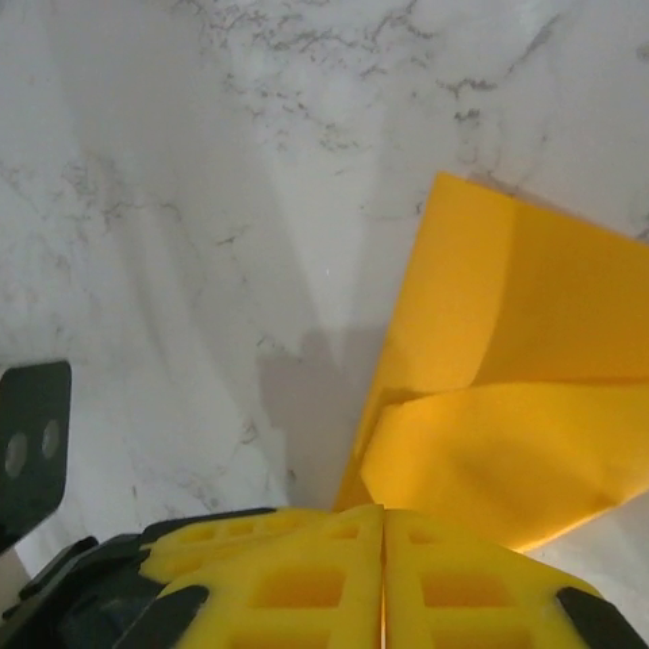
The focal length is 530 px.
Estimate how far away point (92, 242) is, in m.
0.28
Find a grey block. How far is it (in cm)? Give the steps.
Position in the image: (4, 453)
Edges: (10, 367), (10, 548)
Span in the image = 548 - 367 = 181 px
Actual span ~ 4.3 cm
Depth = focal length * actual span / span in the image = 530 * 4.3 / 181 = 12.6 cm
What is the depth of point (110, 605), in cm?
12.2
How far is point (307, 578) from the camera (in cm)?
7.1
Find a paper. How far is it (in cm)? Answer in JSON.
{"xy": [586, 365], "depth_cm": 10.7}
